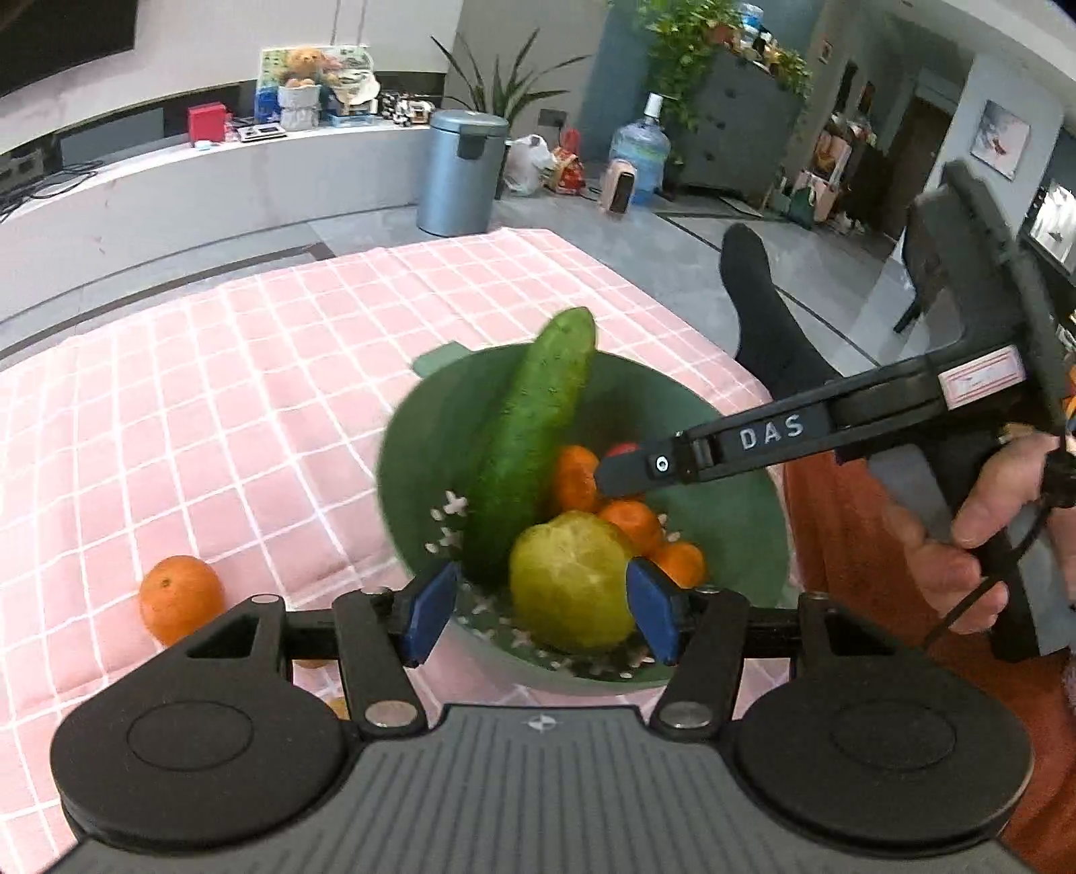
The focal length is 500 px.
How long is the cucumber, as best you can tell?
5.9in

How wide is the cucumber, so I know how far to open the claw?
1.4in

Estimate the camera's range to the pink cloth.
11.3in

